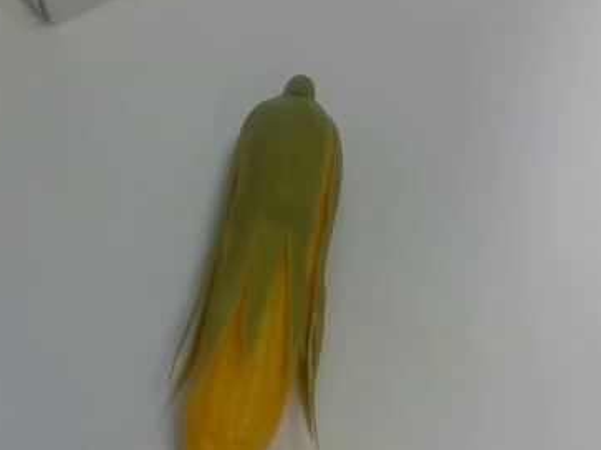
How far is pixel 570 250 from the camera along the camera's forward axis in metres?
0.450

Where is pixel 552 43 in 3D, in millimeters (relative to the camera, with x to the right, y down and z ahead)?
(127, -92, 530)

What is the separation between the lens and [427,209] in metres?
0.467

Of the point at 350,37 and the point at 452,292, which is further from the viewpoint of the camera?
the point at 350,37

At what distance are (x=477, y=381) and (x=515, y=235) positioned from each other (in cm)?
7.7

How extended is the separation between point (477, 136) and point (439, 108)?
2.6 centimetres

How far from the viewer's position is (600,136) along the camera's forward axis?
0.490 metres

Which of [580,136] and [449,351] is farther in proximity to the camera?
[580,136]

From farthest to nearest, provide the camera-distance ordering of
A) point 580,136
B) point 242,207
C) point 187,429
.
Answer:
point 580,136, point 242,207, point 187,429

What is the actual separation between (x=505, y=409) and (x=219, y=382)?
11.8 cm

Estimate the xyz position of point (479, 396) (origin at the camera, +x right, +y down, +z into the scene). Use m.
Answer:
(0.072, 0.069, 0.408)

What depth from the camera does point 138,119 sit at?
510 mm

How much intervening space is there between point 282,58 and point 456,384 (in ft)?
0.681

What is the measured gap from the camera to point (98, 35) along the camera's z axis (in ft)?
1.805

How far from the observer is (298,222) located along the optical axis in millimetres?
419

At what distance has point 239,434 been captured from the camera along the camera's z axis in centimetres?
36.3

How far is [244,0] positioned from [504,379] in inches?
10.43

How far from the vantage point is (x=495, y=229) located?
45.9 centimetres

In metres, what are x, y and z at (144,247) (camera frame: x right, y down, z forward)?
(-0.072, 0.010, 0.460)

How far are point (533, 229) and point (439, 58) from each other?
116mm

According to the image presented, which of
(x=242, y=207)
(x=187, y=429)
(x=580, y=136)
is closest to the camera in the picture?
(x=187, y=429)

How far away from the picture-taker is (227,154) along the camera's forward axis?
1.617 feet

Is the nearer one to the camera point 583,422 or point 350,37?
point 583,422
